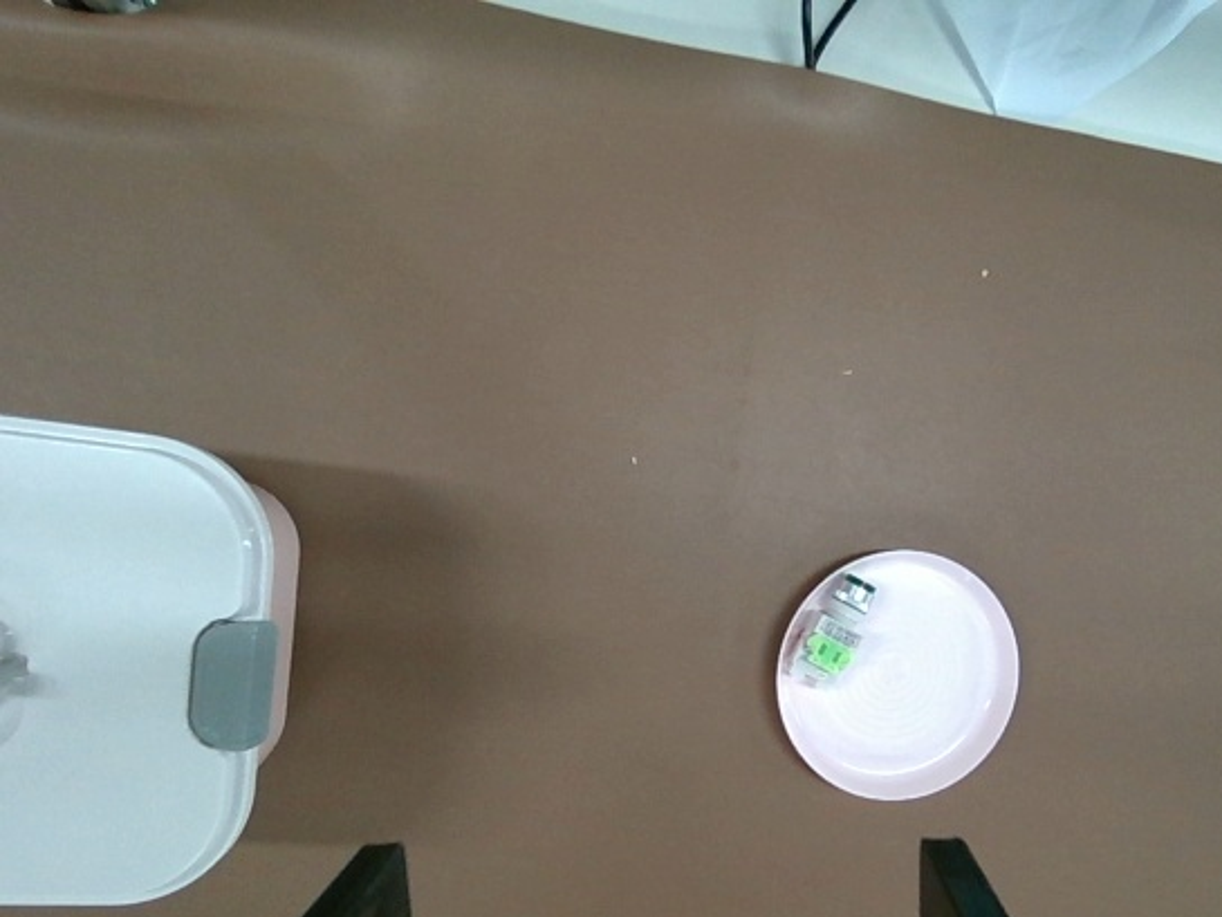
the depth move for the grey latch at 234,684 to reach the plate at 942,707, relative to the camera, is farther
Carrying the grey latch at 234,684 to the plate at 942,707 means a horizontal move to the right in the frame.
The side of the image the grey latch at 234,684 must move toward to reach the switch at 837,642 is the right.
